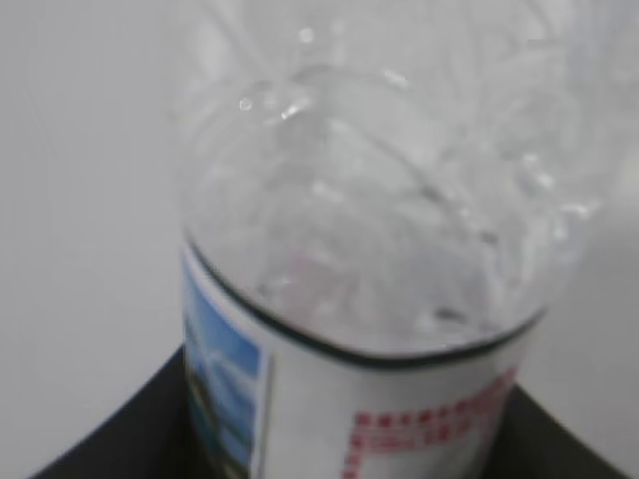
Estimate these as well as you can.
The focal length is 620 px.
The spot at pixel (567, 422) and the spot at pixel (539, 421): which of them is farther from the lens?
Comparing the spot at pixel (539, 421) and the spot at pixel (567, 422), the more distant object is the spot at pixel (567, 422).

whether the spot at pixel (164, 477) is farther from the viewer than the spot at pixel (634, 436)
nope

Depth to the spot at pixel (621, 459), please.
The image puts the spot at pixel (621, 459) at a depth of 0.19 m.

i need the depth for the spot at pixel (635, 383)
From the viewpoint of this photo, the spot at pixel (635, 383) is 0.19 m away.

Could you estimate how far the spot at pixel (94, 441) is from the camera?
In camera coordinates, the spot at pixel (94, 441) has a depth of 0.08 m.

